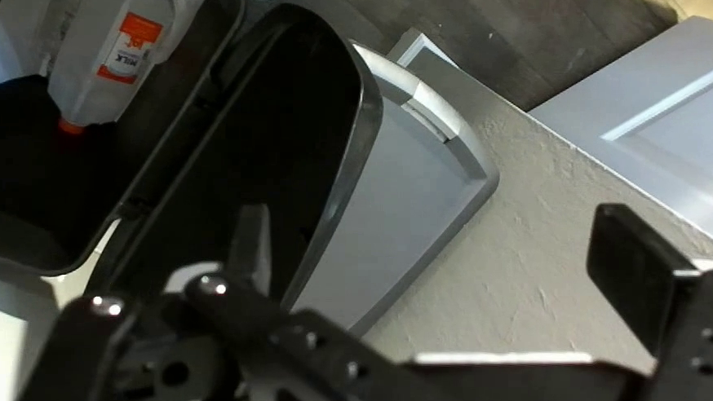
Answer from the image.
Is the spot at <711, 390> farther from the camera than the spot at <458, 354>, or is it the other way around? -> The spot at <458, 354>.
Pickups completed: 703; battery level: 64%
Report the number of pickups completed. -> 703 pickups have been completed.
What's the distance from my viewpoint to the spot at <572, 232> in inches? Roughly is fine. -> 24 in.
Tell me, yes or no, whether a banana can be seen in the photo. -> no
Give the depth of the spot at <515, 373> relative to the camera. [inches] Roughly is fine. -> 4 in.
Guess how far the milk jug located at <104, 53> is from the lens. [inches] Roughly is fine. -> 32 in.
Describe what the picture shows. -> A gripper's dark jaws are in front of an open black and grey bin with a plastic milk jug in it, beside a textured pale surface and a white panelled door or cabinet front.
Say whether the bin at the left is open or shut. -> open
